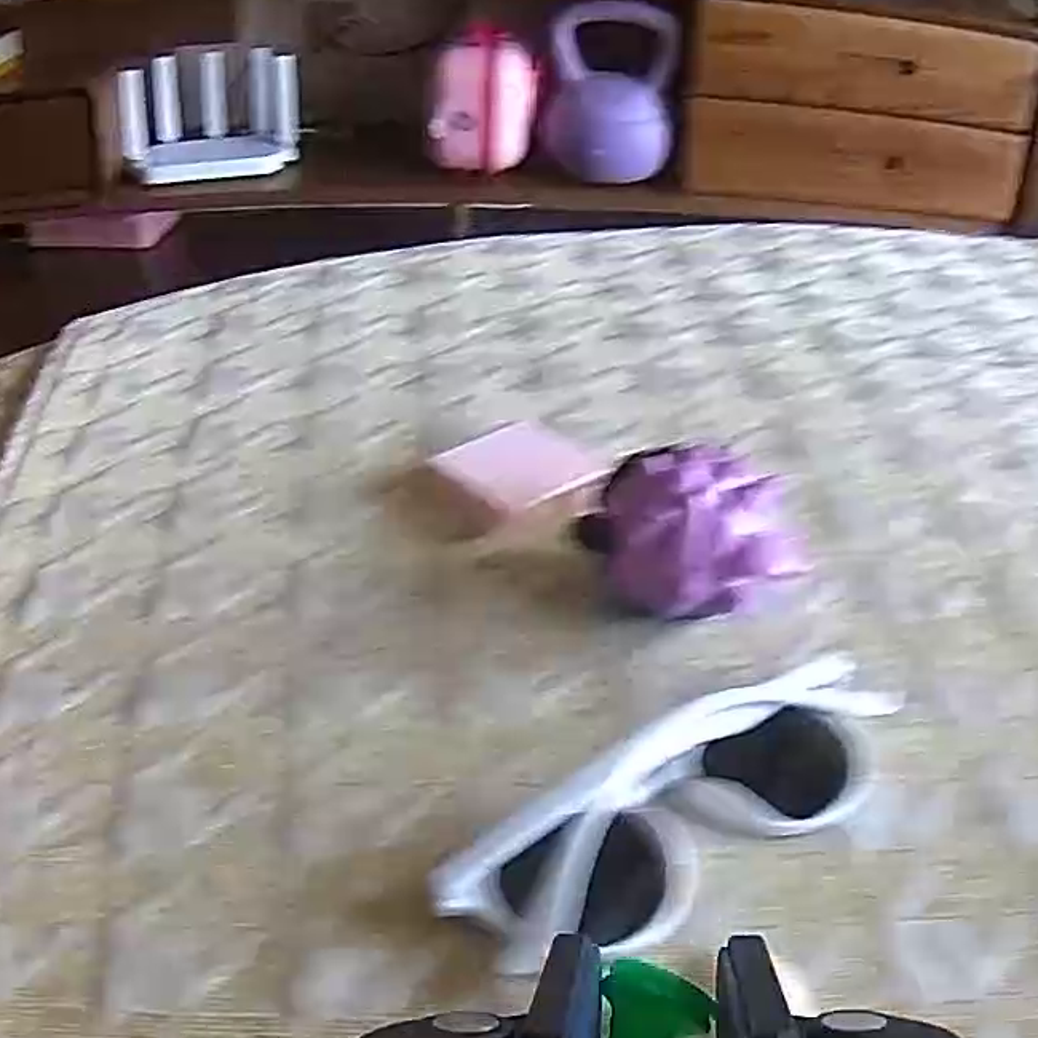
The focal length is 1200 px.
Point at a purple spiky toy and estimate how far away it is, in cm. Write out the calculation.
Position in the image: (689, 534)
Endpoints: (604, 560), (778, 502)
Size in the image = sqrt((778 - 604)**2 + (560 - 502)**2) = 183 px
Real size ~ 5.1 cm
Distance = focal length * real size / size in the image = 1200 * 5.1 / 183 = 33.4 cm
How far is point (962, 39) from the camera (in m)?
1.469
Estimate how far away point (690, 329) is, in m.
0.497
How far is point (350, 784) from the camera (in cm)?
28.6
